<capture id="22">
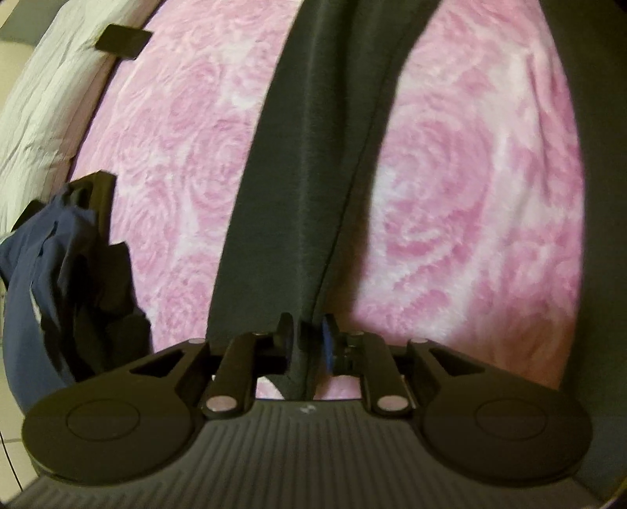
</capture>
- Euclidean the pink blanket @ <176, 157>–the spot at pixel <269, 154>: 0.138 meters
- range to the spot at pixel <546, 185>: 0.127 meters
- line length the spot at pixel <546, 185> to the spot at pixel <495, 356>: 0.105 meters
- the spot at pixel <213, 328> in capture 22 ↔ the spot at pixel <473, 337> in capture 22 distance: 0.187 meters
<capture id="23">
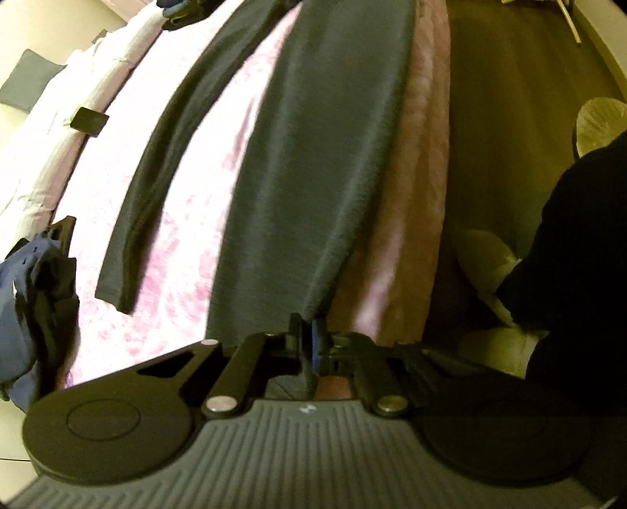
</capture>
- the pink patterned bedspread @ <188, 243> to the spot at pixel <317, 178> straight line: 0.144 meters
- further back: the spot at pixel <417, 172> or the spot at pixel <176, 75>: the spot at pixel <176, 75>
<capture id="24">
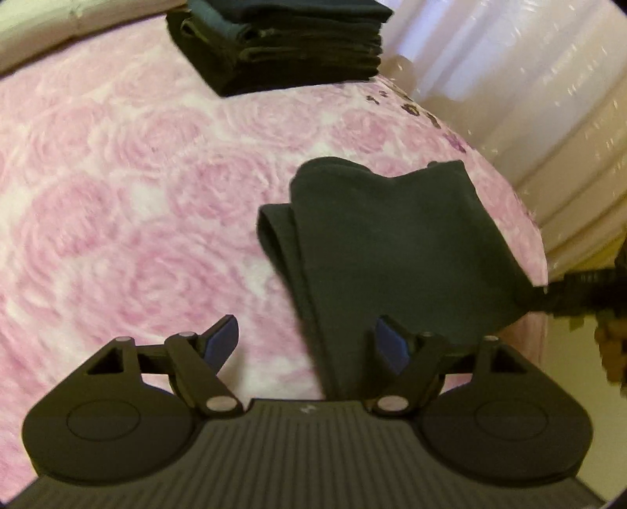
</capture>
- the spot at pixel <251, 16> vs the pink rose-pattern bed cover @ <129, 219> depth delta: 0.069 meters
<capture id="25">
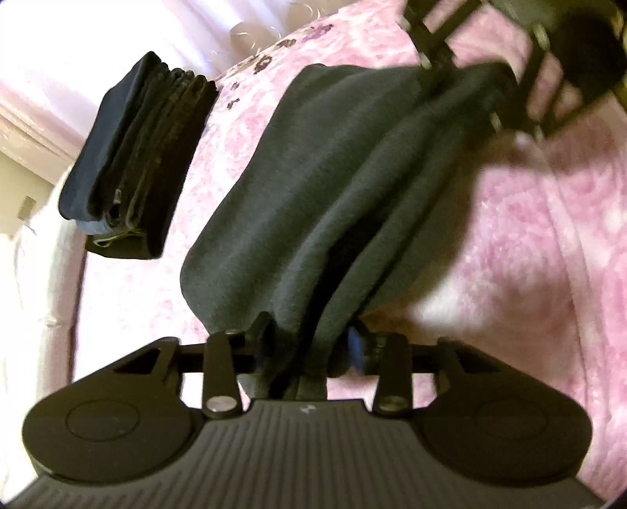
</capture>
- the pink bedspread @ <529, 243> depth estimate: 0.157 meters
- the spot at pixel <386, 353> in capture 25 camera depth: 0.085 meters
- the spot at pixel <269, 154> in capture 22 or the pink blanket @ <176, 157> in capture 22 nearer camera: the spot at pixel <269, 154> in capture 22
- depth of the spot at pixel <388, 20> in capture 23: 0.229 meters
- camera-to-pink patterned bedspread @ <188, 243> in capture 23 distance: 0.267 meters
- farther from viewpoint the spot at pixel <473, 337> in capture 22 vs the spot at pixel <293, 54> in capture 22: the spot at pixel <293, 54> in capture 22
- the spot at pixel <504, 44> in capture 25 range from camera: 0.211 meters
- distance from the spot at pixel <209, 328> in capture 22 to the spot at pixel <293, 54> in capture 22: 0.255 meters
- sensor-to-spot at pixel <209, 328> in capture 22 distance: 0.223 meters
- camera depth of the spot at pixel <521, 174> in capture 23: 0.672 meters
